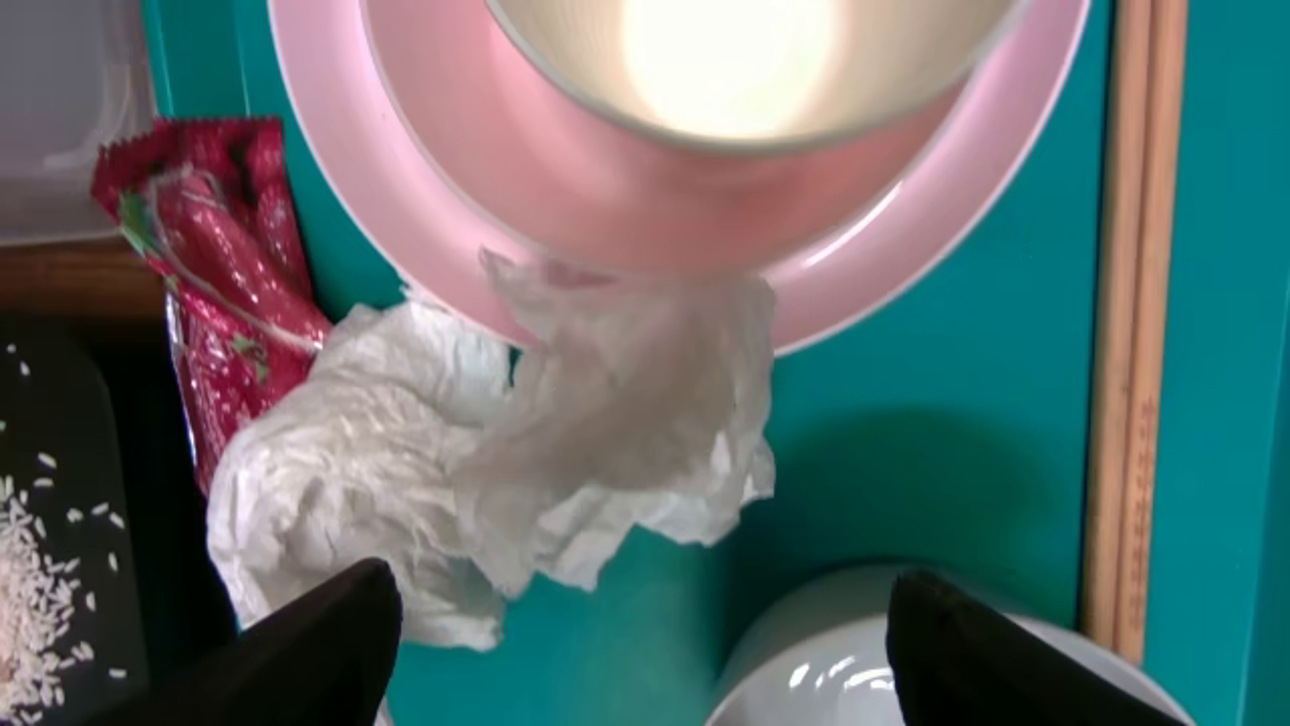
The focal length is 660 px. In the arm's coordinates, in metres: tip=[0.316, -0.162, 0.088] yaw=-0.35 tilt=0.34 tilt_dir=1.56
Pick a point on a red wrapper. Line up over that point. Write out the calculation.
Red wrapper: pixel (190, 182)
Where the gripper would land: (662, 512)
Error right in the image ≈ -0.123 m
Error up in the image ≈ 0.069 m
Image right, in the arm's axes = (cos(yaw), sin(yaw)) = (cos(-0.35), sin(-0.35)) = (0.939, -0.343)
Image up, in the arm's axes = (-sin(yaw), cos(yaw)) = (0.343, 0.939)
Move = error right × image right + error up × image up = -0.123 × (0.939, -0.343) + 0.069 × (0.343, 0.939) = (-0.092, 0.107) m
Goal = tip + move = (0.316, -0.162) + (-0.092, 0.107) = (0.224, -0.055) m
Distance to move = √((-0.092)² + 0.107²) = 0.141 m
Lined up before the move (within 0.02 m)? 0.141 ≥ 0.02, so no
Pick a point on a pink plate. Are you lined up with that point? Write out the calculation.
Pink plate: pixel (633, 204)
Where the gripper would land: (662, 512)
Error right in the image ≈ -0.011 m
Error up in the image ≈ 0.063 m
Image right, in the arm's axes = (cos(yaw), sin(yaw)) = (cos(-0.35), sin(-0.35)) = (0.939, -0.343)
Image up, in the arm's axes = (-sin(yaw), cos(yaw)) = (0.343, 0.939)
Move = error right × image right + error up × image up = -0.011 × (0.939, -0.343) + 0.063 × (0.343, 0.939) = (0.011, 0.063) m
Goal = tip + move = (0.316, -0.162) + (0.011, 0.063) = (0.327, -0.099) m
Distance to move = √(0.011² + 0.063²) = 0.064 m
Lined up (within 0.02 m)? 0.064 ≥ 0.02, so no
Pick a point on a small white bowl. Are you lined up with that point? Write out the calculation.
Small white bowl: pixel (809, 672)
Where the gripper would land: (662, 512)
Error right in the image ≈ 0.036 m
Error up in the image ≈ -0.059 m
Image right, in the arm's axes = (cos(yaw), sin(yaw)) = (cos(-0.35), sin(-0.35)) = (0.939, -0.343)
Image up, in the arm's axes = (-sin(yaw), cos(yaw)) = (0.343, 0.939)
Move = error right × image right + error up × image up = 0.036 × (0.939, -0.343) + (-0.059) × (0.343, 0.939) = (0.014, -0.068) m
Goal = tip + move = (0.316, -0.162) + (0.014, -0.068) = (0.330, -0.230) m
Distance to move = √(0.014² + (-0.068)²) = 0.069 m
Lined up (within 0.02 m)? 0.069 ≥ 0.02, so no
